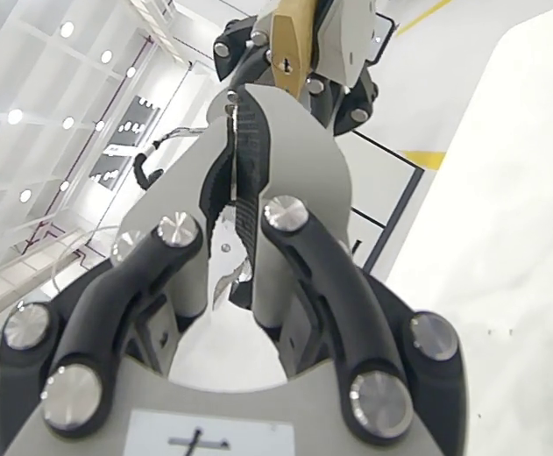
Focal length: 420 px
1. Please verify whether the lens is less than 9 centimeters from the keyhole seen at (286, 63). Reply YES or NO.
NO
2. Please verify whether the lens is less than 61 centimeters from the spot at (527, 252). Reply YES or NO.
YES
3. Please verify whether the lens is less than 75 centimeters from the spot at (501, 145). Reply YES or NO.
YES
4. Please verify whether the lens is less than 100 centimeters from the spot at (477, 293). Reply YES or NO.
YES
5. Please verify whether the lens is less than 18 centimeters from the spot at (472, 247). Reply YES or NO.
NO
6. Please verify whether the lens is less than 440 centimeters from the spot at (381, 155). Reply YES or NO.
YES
